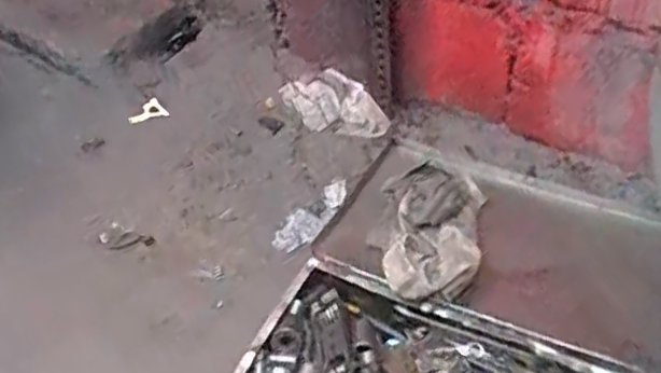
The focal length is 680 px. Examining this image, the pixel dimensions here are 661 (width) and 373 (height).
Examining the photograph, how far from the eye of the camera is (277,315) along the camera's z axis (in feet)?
2.560

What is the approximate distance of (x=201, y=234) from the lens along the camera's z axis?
101.5cm

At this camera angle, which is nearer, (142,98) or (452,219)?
(452,219)

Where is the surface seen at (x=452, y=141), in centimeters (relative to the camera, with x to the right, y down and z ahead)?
(19.3, -7.0, 107.9)

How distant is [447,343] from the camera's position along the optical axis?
0.761 metres

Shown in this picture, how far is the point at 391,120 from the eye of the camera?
3.672 feet

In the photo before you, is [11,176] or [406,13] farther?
[11,176]

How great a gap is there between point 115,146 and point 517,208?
701mm

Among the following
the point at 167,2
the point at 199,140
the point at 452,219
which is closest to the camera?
the point at 452,219

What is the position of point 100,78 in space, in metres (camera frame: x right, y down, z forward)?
(-0.419, -0.197, 1.248)

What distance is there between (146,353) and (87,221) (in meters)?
0.252

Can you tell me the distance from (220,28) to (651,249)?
0.807m

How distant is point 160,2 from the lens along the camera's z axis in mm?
1302

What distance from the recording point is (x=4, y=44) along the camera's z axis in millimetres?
1280

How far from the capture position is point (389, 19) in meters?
1.038

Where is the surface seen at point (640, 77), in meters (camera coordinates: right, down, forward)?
(0.389, -0.137, 0.860)

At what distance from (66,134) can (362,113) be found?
54.0cm

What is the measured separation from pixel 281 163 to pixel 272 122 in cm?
8.2

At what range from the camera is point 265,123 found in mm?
1120

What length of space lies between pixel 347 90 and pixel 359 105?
0.038m

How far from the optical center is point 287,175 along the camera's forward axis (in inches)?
41.84

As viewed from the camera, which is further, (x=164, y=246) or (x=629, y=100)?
(x=164, y=246)

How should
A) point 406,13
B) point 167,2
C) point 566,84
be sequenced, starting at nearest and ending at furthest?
point 566,84
point 406,13
point 167,2
